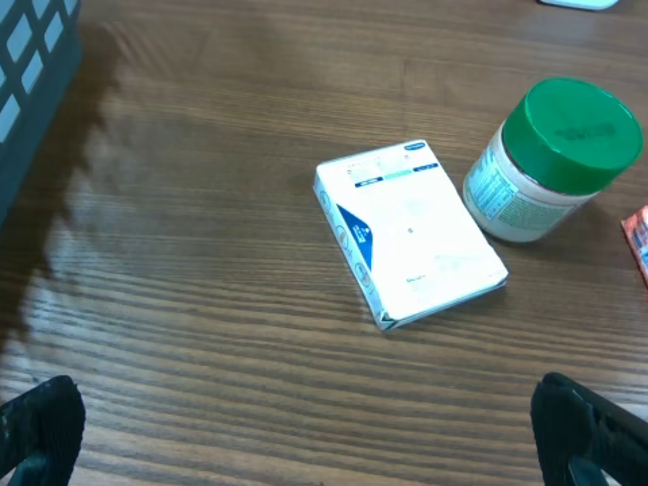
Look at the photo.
Query: If the jar were knocked straight sideways toward the farther of the photo's left and right edges, which edge would it head for, left or right?
A) left
B) right
Result: A
Query: To centre the jar, which direction would be productive to pan, left or right?
A) right
B) left
Result: A
